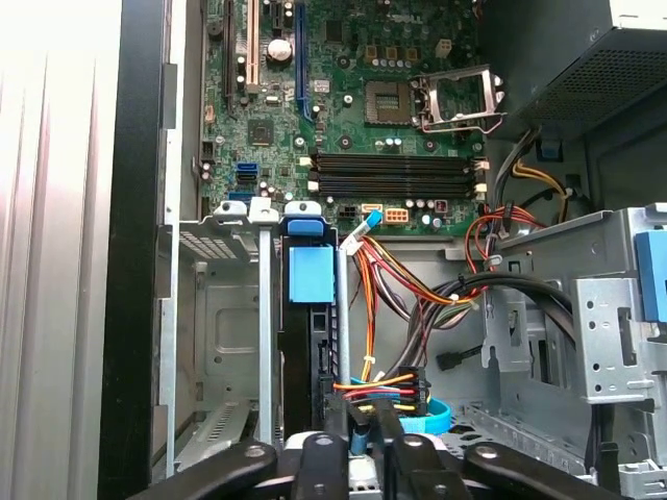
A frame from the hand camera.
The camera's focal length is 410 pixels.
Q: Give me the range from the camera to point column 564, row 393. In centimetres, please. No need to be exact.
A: Around 27cm.
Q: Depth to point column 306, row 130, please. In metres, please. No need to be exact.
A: Around 0.35m.
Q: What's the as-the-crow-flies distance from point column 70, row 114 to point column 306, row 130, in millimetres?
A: Around 201mm.
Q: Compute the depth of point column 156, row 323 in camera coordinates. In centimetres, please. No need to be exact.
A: Around 17cm.
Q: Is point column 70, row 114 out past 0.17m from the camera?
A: Yes.
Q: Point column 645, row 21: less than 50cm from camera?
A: Yes.
